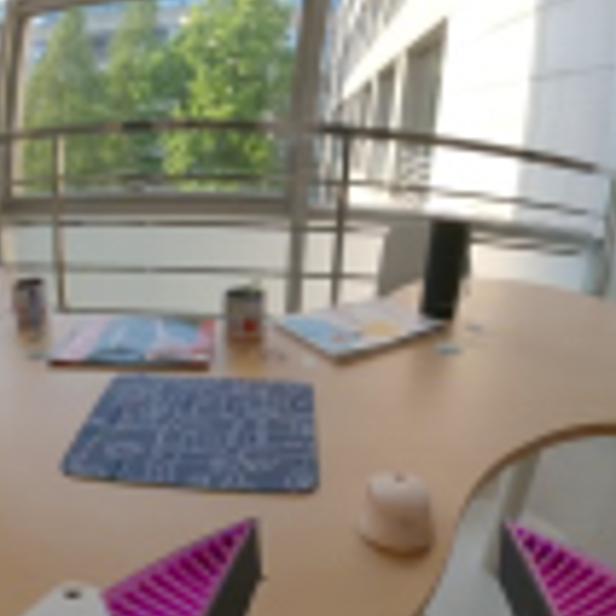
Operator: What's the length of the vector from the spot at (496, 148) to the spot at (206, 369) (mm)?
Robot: Straight line: 1833 mm.
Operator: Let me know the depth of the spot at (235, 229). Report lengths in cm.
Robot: Roughly 227.1 cm from the viewpoint.
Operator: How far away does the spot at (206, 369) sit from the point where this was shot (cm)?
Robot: Approximately 79.3 cm.
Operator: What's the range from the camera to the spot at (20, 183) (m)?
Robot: Roughly 2.221 m from the viewpoint.
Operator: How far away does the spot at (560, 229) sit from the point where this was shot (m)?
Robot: That's 2.313 m.
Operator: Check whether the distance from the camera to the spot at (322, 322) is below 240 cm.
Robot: yes
